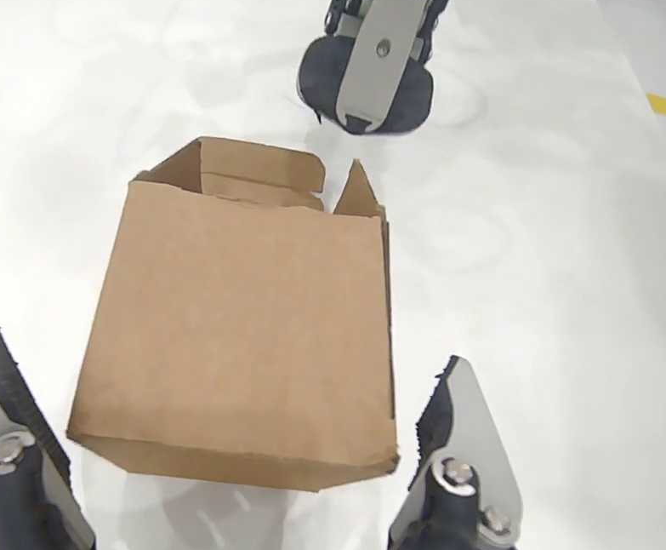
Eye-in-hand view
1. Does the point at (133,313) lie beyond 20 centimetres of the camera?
no
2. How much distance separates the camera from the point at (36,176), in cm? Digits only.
20.6
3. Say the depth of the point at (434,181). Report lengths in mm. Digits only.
285
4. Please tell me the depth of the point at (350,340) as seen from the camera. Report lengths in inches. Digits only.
4.3
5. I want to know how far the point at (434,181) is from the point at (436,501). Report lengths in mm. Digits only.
233
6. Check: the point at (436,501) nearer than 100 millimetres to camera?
yes
